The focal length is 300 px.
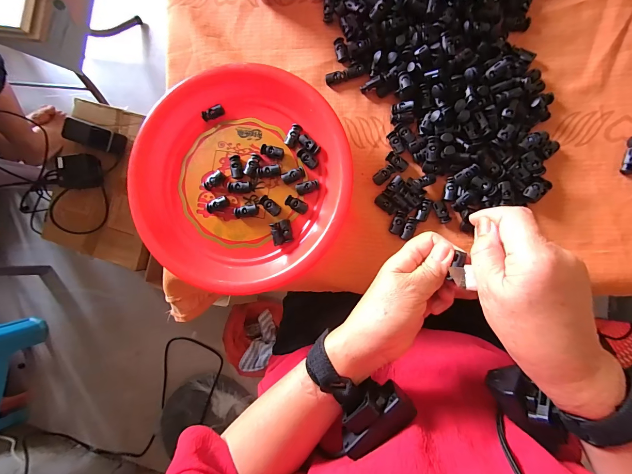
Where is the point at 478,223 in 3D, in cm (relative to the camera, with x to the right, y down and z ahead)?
(14.2, -1.2, 26.2)

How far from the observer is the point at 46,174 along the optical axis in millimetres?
811

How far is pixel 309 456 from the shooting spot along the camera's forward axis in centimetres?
29.6

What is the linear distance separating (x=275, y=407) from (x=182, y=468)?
88 mm

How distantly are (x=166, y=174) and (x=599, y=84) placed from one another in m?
0.513

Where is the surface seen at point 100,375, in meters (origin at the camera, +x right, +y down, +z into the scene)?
(-0.718, 0.461, 0.996)

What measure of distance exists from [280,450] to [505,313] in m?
0.222

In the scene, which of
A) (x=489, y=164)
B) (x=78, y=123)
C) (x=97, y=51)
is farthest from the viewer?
(x=97, y=51)

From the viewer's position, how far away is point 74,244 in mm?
762

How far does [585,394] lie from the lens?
8.18 inches

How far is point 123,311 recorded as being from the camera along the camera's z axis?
1.038 metres

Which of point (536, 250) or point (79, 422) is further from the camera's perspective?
point (79, 422)

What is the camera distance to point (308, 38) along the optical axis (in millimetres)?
376

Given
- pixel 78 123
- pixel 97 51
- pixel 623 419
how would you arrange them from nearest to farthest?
pixel 623 419
pixel 78 123
pixel 97 51

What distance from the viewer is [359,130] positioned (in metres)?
0.364

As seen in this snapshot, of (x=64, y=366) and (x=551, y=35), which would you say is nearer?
(x=551, y=35)

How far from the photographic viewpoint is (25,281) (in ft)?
3.191

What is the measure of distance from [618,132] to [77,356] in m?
1.393

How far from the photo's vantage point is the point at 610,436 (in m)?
0.211

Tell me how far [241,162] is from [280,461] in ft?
1.018

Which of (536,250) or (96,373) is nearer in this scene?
(536,250)

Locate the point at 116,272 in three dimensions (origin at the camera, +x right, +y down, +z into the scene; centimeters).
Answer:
(-68.6, 12.2, 102.5)

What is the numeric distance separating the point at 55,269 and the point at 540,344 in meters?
1.290
